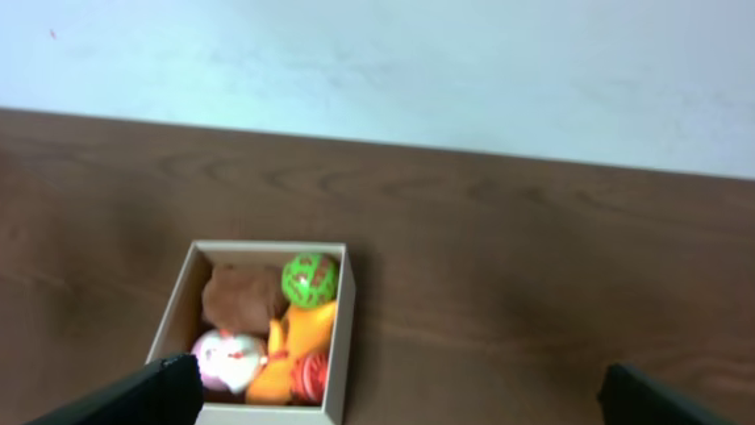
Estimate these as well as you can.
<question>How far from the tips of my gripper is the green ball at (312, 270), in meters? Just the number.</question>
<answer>0.388</answer>
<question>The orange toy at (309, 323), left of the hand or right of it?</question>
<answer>left</answer>
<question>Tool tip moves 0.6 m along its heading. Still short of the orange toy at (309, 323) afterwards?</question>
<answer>nope</answer>
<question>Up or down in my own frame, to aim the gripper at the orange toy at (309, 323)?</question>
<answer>down</answer>
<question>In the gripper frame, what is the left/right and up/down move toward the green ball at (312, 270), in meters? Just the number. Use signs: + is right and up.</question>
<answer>[-0.096, -0.160]</answer>
